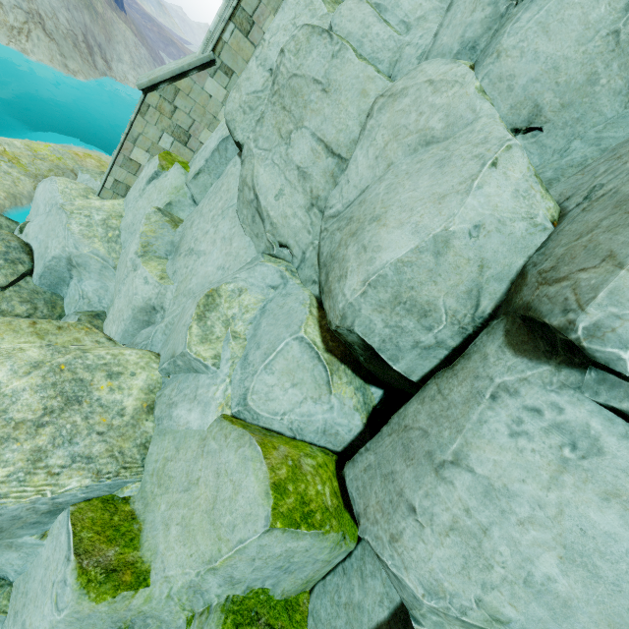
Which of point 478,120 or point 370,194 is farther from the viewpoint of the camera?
point 370,194

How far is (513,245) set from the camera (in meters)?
1.99

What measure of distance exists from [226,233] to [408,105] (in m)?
3.36

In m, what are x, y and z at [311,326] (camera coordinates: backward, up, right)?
(-3.33, -0.13, -0.04)

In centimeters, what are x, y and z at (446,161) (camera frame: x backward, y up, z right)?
(-226, 110, 95)

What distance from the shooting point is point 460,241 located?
199 centimetres

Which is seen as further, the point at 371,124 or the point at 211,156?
the point at 211,156

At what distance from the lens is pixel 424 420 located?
2.14 metres

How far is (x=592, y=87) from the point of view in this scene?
89.5 inches

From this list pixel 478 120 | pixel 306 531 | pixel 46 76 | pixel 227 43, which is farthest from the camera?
pixel 46 76

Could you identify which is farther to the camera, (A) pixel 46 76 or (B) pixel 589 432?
(A) pixel 46 76

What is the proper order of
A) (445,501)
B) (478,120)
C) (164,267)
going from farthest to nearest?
(164,267)
(478,120)
(445,501)

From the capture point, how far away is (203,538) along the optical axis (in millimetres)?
2652

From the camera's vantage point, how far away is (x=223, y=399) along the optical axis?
11.2ft

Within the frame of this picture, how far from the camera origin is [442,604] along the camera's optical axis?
167cm

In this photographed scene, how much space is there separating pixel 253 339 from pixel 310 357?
80 cm

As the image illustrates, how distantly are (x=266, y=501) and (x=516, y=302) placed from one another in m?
2.37

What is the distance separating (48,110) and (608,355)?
36029mm

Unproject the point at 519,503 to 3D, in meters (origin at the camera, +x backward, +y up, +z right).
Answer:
(-1.55, -0.93, 1.01)

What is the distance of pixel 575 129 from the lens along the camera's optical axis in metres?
2.41

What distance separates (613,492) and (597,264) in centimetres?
102

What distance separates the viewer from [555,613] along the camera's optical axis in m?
1.45

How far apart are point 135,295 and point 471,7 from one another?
6058mm
